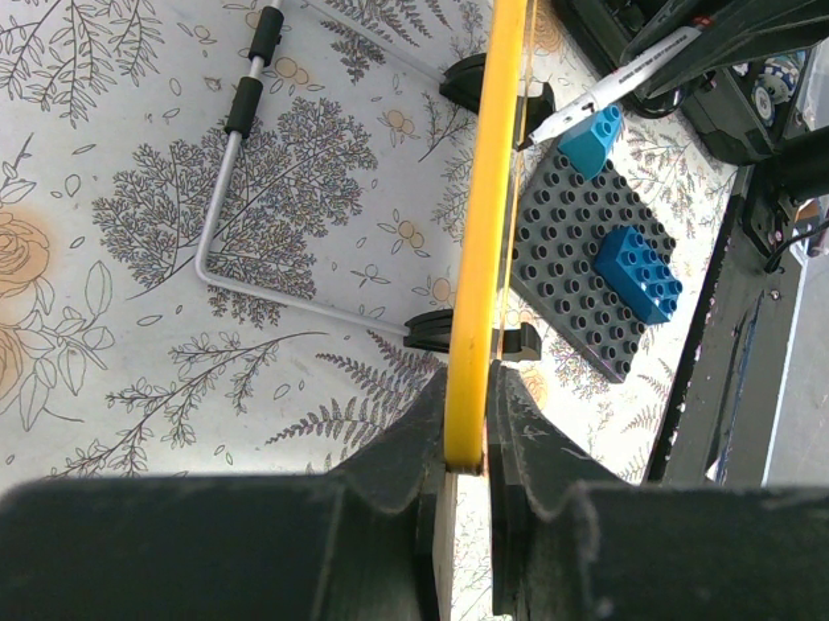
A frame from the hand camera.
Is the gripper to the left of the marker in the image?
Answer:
Yes
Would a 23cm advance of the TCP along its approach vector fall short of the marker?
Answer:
No
